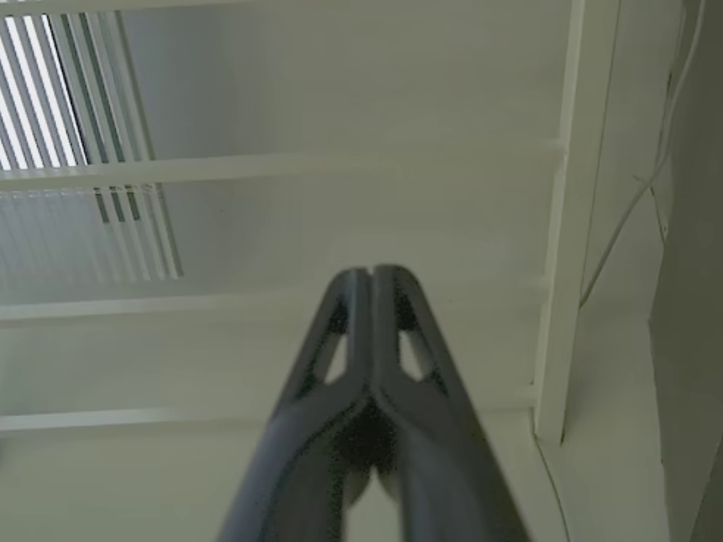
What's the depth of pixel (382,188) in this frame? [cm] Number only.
106.0
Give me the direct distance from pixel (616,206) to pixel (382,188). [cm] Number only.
34.2
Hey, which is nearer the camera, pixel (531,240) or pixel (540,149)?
pixel (540,149)
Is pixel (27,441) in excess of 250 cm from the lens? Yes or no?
no
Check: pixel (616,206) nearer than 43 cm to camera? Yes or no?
no
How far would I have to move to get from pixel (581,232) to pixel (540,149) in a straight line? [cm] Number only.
11.9
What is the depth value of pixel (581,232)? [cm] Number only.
84.7
